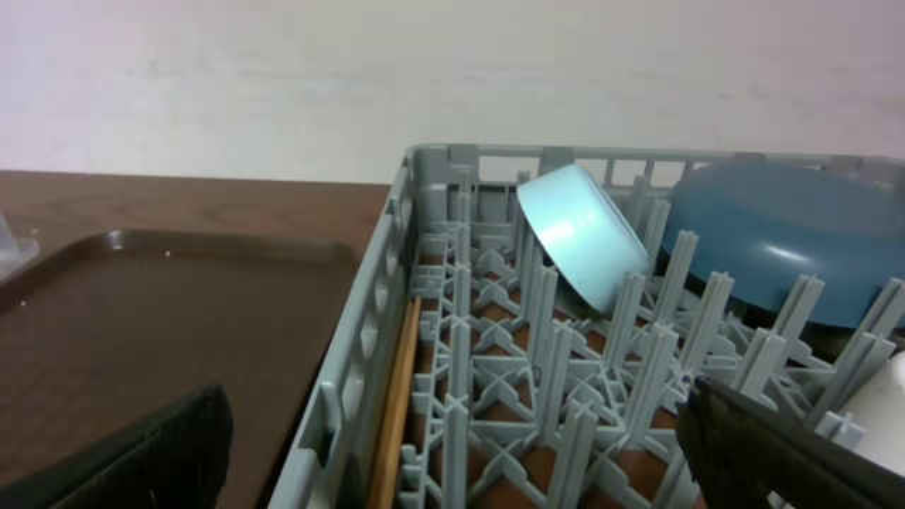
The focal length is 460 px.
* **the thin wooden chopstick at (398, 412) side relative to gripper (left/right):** Left.
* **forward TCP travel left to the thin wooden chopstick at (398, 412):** 13 centimeters.
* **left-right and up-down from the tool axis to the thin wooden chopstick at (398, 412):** Left by 3 centimeters and down by 13 centimeters.
